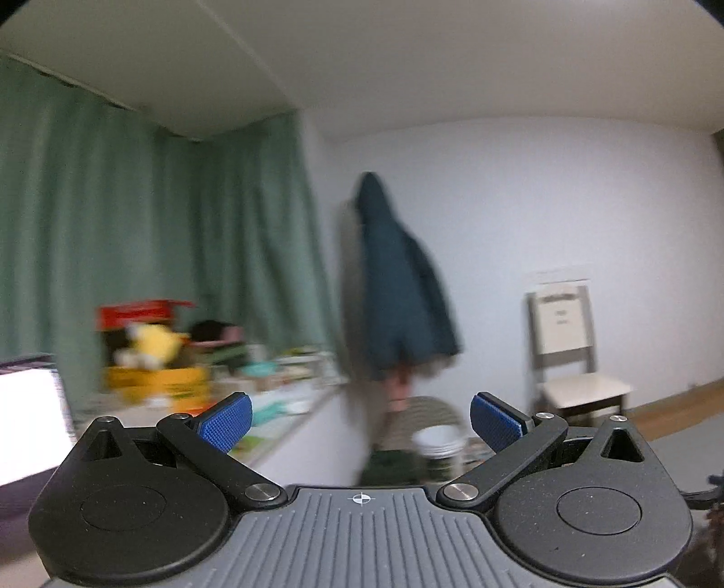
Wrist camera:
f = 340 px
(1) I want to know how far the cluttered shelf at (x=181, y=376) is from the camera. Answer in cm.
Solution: approximately 98.3 cm
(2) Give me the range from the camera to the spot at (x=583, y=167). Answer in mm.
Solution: approximately 1621 mm
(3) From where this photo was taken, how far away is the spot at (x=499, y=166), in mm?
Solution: approximately 1733 mm
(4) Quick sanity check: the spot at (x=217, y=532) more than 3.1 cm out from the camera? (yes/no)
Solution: yes
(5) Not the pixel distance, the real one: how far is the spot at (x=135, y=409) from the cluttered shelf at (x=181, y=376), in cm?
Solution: approximately 22.8 cm
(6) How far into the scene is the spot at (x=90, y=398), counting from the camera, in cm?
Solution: approximately 84.1 cm
